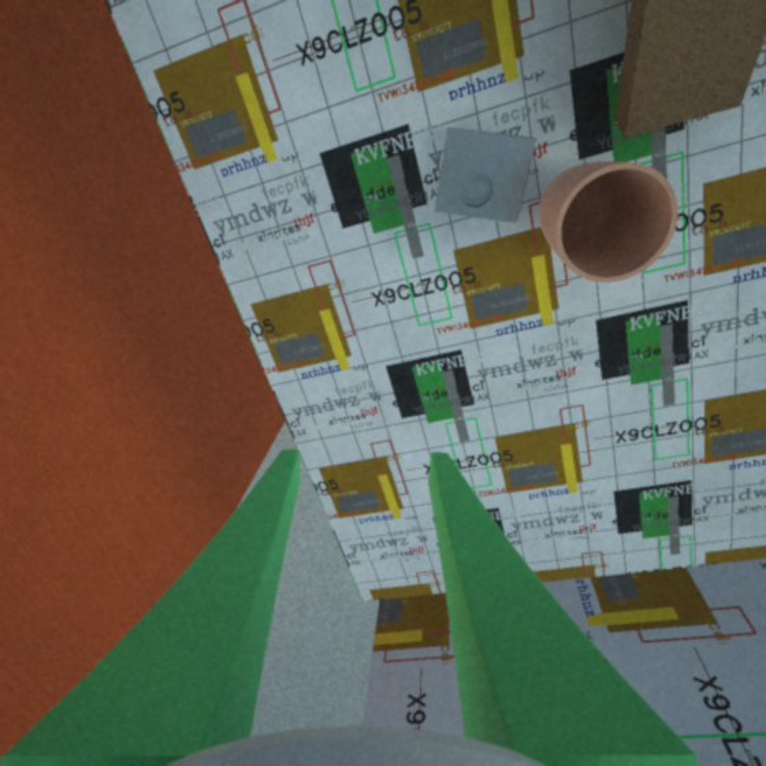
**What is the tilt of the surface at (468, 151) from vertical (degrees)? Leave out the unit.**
90

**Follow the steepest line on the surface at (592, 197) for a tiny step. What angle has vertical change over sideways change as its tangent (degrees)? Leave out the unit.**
0

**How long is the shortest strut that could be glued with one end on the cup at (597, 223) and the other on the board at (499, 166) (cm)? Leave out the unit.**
1.3

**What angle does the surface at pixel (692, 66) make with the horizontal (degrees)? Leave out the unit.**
34

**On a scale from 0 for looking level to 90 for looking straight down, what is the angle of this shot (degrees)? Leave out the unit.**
62

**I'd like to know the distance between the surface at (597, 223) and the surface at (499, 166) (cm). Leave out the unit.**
8.6

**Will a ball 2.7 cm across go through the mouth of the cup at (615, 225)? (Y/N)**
Y

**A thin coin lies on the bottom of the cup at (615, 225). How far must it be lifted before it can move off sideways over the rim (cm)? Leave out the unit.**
8.9

